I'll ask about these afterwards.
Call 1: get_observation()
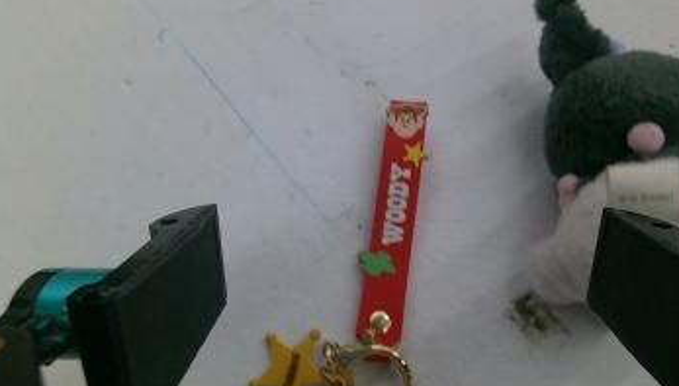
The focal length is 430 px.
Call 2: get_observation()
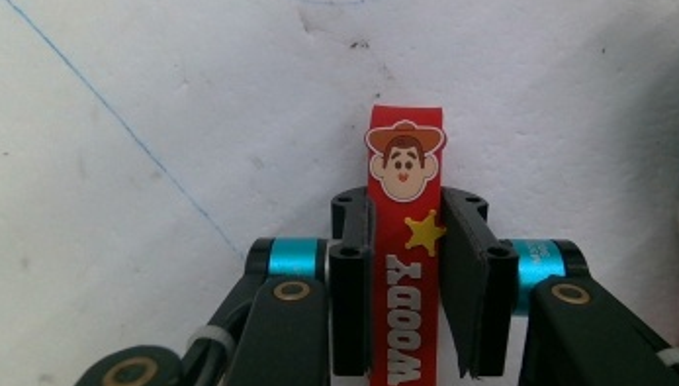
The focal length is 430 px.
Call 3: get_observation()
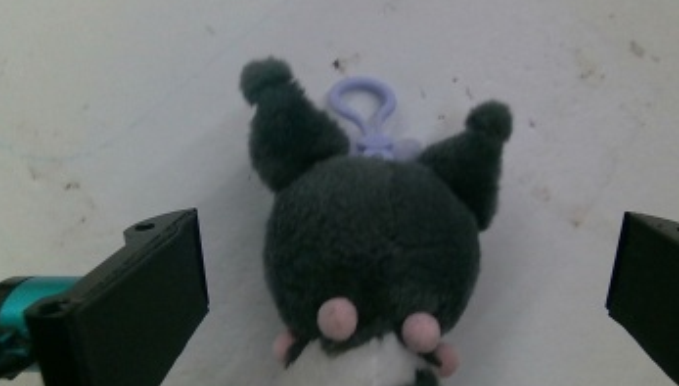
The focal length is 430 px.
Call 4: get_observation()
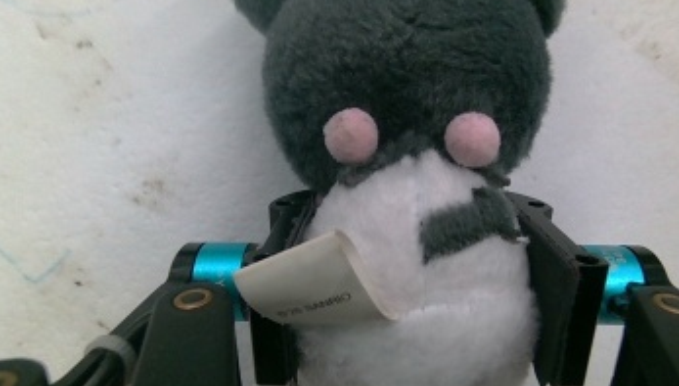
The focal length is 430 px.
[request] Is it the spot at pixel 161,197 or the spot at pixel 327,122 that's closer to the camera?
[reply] It looks like the spot at pixel 327,122 is nearer.
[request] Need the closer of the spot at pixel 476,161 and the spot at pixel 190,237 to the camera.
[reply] I'd say the spot at pixel 476,161.
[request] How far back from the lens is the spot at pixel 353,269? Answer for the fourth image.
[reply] 0.063 m from the camera.
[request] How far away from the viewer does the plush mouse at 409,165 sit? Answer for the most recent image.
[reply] Close to 0.068 m.
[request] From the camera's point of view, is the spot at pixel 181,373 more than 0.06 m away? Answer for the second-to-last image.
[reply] yep
